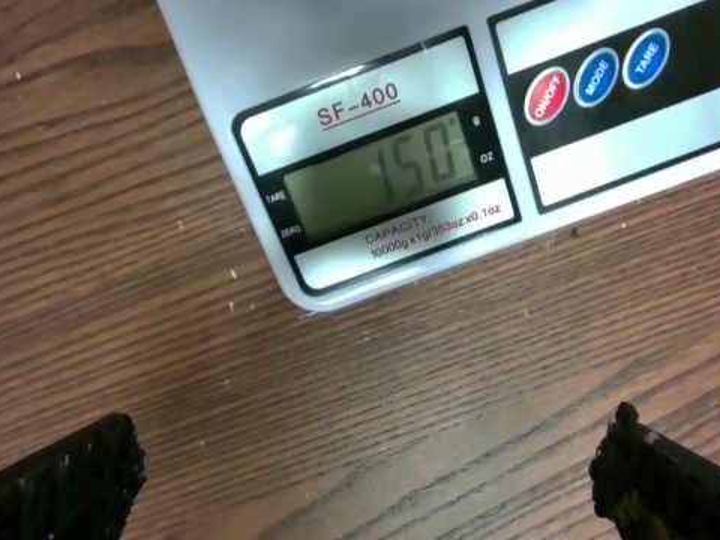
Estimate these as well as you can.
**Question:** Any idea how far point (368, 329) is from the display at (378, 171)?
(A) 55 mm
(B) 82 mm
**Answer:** A

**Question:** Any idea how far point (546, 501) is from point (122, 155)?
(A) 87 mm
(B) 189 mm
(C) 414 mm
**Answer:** B

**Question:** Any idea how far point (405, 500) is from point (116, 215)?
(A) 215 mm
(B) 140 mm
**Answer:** B

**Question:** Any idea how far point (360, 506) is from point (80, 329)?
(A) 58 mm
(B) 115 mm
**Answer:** B

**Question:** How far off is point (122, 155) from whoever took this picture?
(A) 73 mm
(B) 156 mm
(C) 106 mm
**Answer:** B

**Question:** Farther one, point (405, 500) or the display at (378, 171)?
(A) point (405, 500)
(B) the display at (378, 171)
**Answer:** A

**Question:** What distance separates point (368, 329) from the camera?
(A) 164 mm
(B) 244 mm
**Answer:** A

